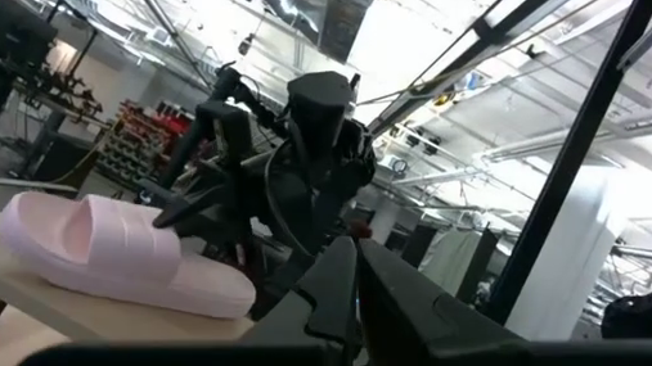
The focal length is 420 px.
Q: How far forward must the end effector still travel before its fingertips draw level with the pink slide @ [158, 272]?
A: 0.209m
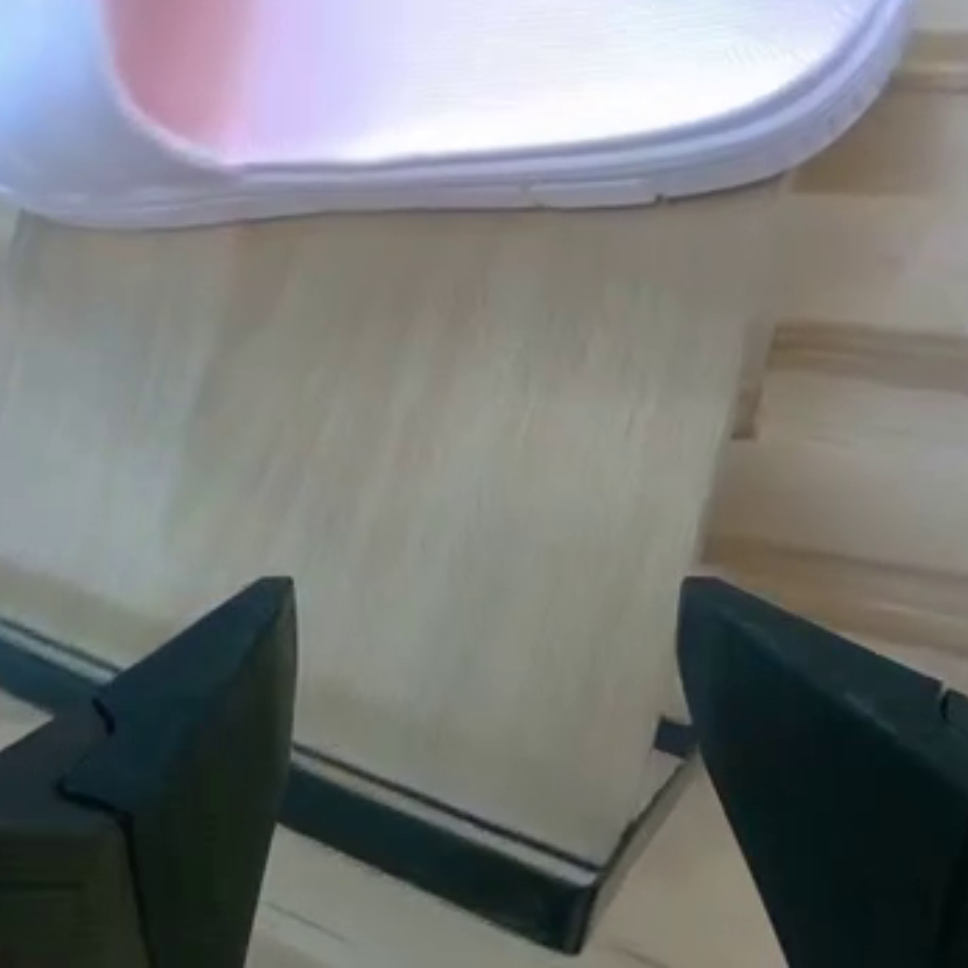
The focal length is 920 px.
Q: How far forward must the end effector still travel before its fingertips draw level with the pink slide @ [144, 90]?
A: 0.113m
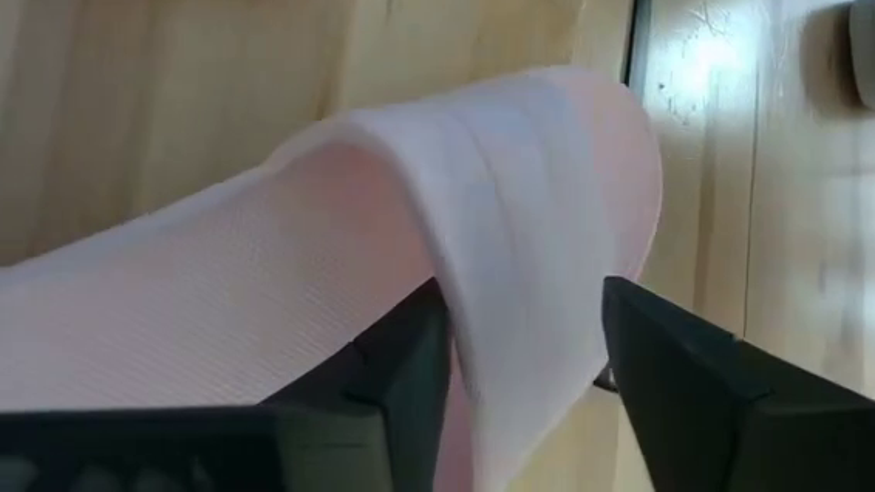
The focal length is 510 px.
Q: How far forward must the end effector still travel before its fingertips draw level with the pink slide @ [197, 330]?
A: 0.006m
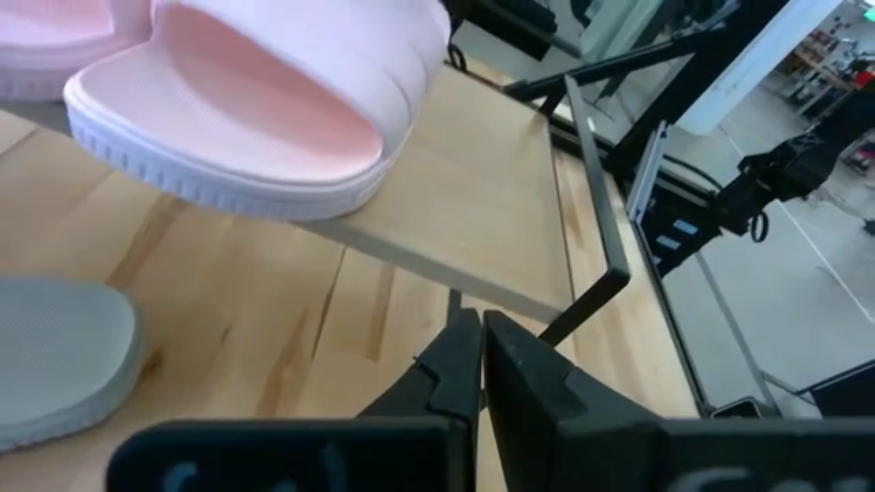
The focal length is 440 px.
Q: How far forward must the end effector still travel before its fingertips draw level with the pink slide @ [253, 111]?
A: 0.062m
